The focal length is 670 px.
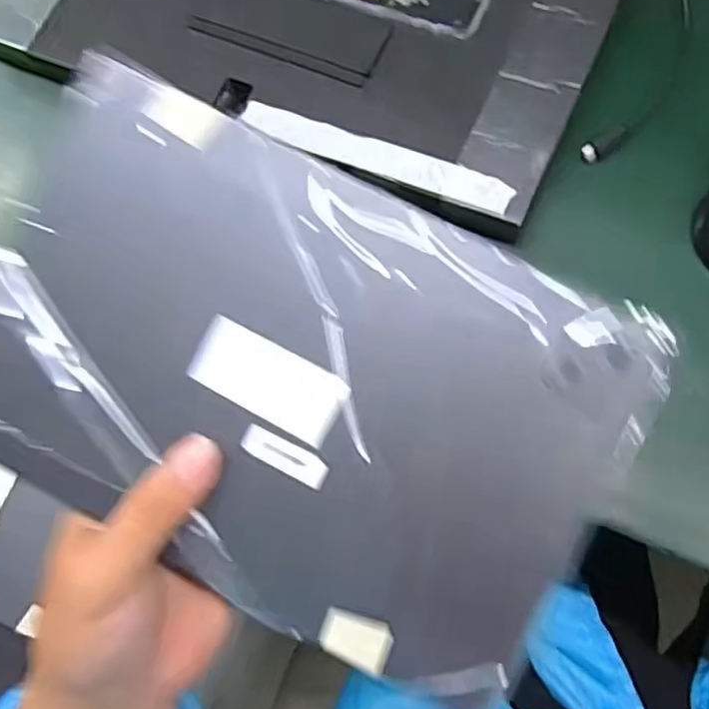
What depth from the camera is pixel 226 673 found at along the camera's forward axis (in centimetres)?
75.6

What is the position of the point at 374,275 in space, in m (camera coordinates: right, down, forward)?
(0.009, -0.032, 0.263)

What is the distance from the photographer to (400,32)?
40.0 centimetres

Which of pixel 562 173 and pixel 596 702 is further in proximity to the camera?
pixel 596 702

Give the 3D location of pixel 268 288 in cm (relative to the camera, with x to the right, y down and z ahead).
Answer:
(-3.3, -2.7, 27.3)

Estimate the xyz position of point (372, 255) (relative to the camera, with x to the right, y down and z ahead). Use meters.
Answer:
(0.008, -0.039, 0.262)

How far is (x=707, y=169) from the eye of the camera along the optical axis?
0.380m

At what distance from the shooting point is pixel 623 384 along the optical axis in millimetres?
250

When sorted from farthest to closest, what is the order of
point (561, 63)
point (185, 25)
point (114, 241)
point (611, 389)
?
point (185, 25), point (561, 63), point (114, 241), point (611, 389)

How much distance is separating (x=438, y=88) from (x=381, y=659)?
0.305 metres

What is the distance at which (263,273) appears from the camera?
0.895 feet

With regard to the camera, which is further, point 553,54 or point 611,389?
point 553,54

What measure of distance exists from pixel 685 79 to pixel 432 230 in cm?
24.9

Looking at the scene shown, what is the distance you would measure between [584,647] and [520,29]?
16.63 inches

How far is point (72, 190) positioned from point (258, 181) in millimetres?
78

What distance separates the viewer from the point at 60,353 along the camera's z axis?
0.913 feet

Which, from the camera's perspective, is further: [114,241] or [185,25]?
[185,25]

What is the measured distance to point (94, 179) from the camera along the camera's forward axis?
0.285 metres

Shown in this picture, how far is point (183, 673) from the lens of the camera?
30.3 centimetres

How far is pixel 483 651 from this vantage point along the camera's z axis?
0.257 meters

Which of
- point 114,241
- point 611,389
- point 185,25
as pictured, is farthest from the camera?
point 185,25

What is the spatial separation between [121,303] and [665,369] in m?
0.219

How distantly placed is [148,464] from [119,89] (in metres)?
0.150
